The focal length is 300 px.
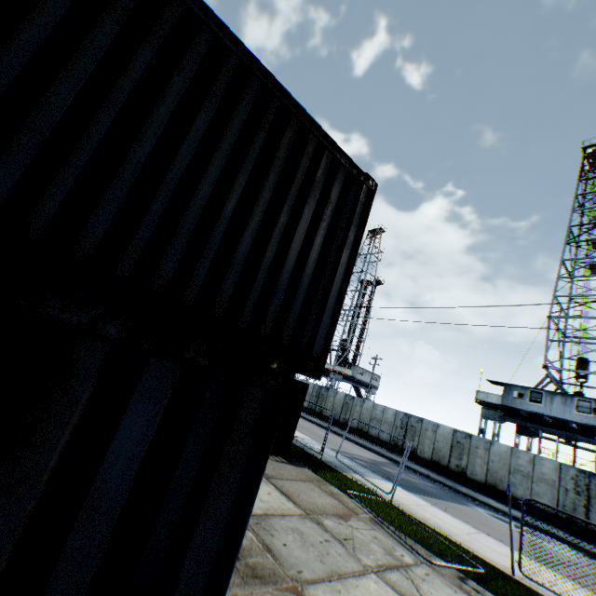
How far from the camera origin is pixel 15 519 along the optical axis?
1.01m

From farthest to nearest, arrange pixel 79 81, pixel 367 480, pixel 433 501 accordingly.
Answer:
pixel 433 501, pixel 367 480, pixel 79 81

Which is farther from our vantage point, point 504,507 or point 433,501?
point 504,507

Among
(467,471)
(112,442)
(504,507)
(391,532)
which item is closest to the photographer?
(112,442)

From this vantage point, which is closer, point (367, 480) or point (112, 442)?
point (112, 442)

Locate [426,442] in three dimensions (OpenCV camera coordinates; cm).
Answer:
(1012, 1137, 2339)

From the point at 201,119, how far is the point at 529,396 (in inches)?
1135

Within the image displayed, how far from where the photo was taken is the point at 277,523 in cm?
639

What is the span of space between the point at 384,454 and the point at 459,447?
5.40 m

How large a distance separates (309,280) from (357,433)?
92.7 ft

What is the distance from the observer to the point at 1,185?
2031 mm

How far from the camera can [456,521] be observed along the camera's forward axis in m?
11.2

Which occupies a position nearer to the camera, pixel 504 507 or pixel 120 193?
pixel 120 193

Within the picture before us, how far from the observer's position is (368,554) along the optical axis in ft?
21.0

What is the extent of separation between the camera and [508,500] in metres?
8.23

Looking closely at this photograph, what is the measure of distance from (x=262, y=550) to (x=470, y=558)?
22.0 ft

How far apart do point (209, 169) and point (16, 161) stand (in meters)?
1.43

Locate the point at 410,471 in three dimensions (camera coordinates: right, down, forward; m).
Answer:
(7.48, 11.57, 19.86)

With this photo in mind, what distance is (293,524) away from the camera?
6602 mm

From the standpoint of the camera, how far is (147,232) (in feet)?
8.48

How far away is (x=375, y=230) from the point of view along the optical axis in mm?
58250

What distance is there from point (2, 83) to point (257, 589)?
6.28 meters

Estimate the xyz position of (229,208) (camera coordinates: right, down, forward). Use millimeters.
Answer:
(-703, -924, 3062)
